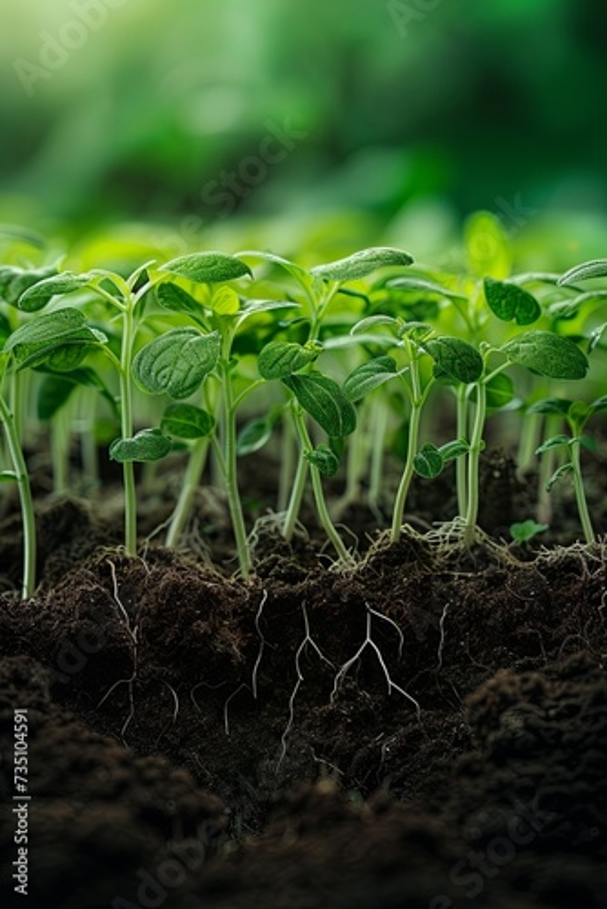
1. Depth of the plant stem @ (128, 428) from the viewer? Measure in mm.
451 mm
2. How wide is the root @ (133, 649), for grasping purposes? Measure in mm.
1 mm
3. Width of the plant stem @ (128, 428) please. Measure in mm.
3 mm
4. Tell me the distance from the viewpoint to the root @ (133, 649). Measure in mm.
432 mm
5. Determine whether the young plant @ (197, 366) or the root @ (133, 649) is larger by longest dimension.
the young plant
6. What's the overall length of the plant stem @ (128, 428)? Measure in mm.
71 mm
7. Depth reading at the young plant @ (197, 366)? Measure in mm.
419 mm
